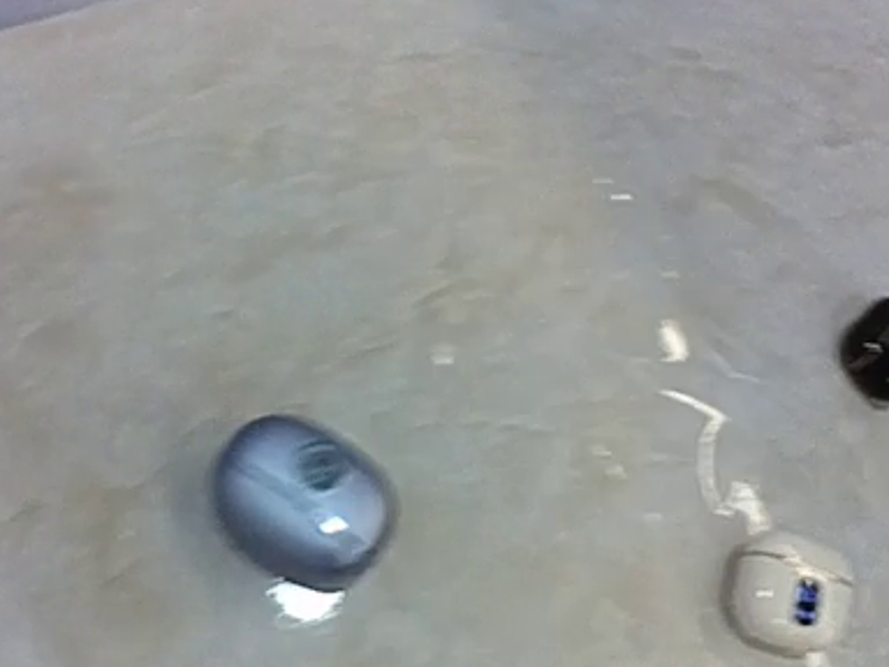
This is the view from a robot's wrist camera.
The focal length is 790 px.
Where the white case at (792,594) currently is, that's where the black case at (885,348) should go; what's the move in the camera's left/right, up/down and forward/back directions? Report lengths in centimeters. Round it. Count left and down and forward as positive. 7, 10, -3
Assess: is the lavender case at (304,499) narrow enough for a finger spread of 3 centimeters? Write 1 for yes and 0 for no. 0
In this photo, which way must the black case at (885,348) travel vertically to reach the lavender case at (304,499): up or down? down
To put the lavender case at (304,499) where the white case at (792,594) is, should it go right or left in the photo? right
